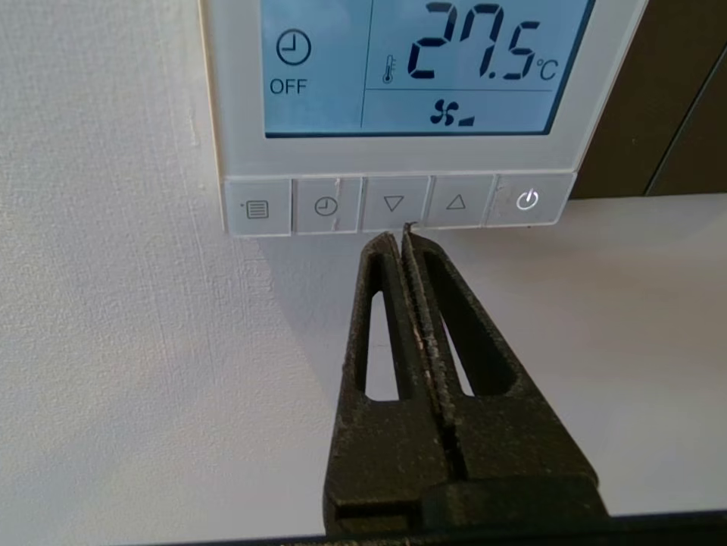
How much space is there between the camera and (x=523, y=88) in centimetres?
10.9

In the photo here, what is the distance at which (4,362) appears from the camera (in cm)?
14.6

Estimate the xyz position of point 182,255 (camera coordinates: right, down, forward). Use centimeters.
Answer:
(-5.2, -0.5, 13.7)

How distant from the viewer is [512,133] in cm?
11.6

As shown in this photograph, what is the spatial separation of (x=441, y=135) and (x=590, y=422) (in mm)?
178

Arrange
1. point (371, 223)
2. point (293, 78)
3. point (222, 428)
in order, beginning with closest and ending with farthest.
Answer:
point (293, 78)
point (371, 223)
point (222, 428)

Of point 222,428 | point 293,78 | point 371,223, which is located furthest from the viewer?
point 222,428

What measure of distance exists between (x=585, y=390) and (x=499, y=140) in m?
0.144

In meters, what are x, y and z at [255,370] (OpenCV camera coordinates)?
(-0.039, 0.035, 0.171)

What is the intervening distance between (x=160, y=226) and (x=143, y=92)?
0.036 metres

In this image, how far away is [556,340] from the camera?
0.191m

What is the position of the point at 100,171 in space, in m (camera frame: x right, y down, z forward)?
(-0.066, -0.025, 0.117)

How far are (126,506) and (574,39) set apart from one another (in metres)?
0.234

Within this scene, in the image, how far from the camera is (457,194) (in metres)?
0.120

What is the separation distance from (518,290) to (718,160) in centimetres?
6.6

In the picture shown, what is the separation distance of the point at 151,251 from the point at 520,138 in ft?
0.332

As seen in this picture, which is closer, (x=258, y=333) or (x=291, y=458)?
(x=258, y=333)

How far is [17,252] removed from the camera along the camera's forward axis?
0.411 ft

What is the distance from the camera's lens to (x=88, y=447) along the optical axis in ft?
0.581

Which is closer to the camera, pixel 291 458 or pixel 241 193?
pixel 241 193

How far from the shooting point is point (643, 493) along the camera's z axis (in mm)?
291

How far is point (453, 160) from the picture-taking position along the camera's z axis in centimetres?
11.7

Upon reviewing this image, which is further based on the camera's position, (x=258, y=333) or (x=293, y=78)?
(x=258, y=333)
